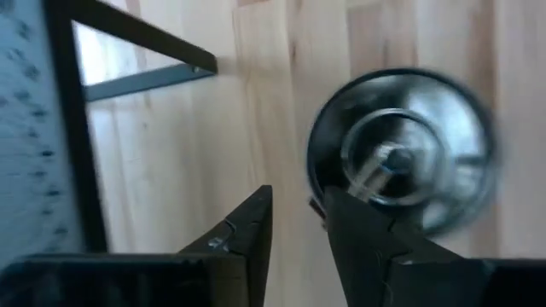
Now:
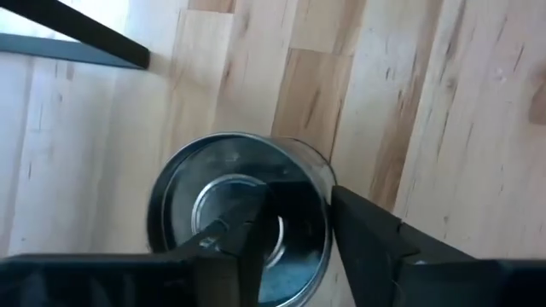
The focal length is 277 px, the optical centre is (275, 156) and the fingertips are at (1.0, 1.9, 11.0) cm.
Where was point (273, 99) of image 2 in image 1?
[345, 61]
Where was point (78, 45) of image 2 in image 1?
[151, 72]
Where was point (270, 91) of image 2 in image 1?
[339, 55]
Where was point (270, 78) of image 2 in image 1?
[337, 43]
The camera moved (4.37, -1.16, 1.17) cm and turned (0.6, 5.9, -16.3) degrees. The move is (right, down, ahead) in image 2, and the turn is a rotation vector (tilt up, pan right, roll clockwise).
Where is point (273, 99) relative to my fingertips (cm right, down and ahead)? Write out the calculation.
Same point in image 1: (345, 61)
Lens distortion: small
With the camera's turn undone = (345, 61) rotated by (-0.6, -5.9, 16.3) degrees = (338, 85)
Disparity in x = 338 - 273 = 65 px
Pixels from centre = 338 - 275 = 63 px
Depth = (focal length * move right - pixels from centre * move ahead) / disparity = (277 * 4.37 - 63 * 1.17) / 65 = (1210.49 - 73.71) / 65 = 1136.78 / 65 = 17.5 cm
Right of the camera = (x - centre x) * depth / focal length = (273 - 275) * 17.5 / 277 = -0.1 cm
Down from the camera = (y - centre y) * depth / focal length = (99 - 156) * 17.5 / 277 = -3.6 cm
Offset = (right, down, depth) - fingertips = (-0.1, -3.6, 17.5) - (1.0, 1.9, 11.0) = (-1.1, -5.5, 6.5) cm
Would the fingertips close on that exact spot? no
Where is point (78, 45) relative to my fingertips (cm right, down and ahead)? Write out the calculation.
Same point in image 1: (151, 72)
Lens distortion: small
With the camera's turn undone = (151, 72) rotated by (-0.6, -5.9, 16.3) degrees = (146, 34)
Disparity in x = 146 - 78 = 68 px
Pixels from centre = 146 - 275 = -129 px
Depth = (focal length * move right - pixels from centre * move ahead) / disparity = (277 * 4.37 - (-129) * 1.17) / 68 = (1210.49 - (-150.93)) / 68 = 1361.42 / 68 = 20.0 cm
Right of the camera: about -14.4 cm
Down from the camera: about -8.1 cm
Offset = (right, down, depth) - fingertips = (-14.4, -8.1, 20.0) - (1.0, 1.9, 11.0) = (-15.4, -10.0, 9.0) cm
Would the fingertips close on that exact spot? no
